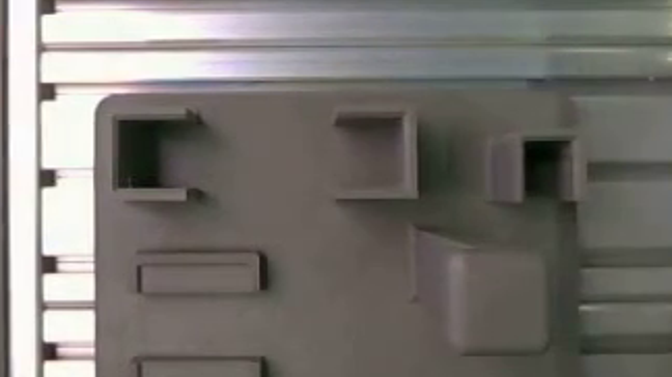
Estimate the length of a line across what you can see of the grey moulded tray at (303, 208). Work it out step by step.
True size ~ 21.8 cm
Edge pixels: (96, 318), (577, 312)
Apparent size = sqrt((577 - 96)**2 + (318 - 312)**2) = 481 px
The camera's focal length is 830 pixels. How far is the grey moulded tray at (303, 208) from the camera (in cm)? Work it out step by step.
Depth = focal length * true size / apparent size = 830 * 21.8 / 481 = 37.6 cm
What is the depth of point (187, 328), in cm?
37.1
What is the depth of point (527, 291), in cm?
23.2
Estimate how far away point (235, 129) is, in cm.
37.4
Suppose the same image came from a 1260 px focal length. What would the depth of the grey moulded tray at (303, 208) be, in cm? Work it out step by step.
Depth = focal length * true size / apparent size = 1260 * 21.8 / 481 = 57.1 cm
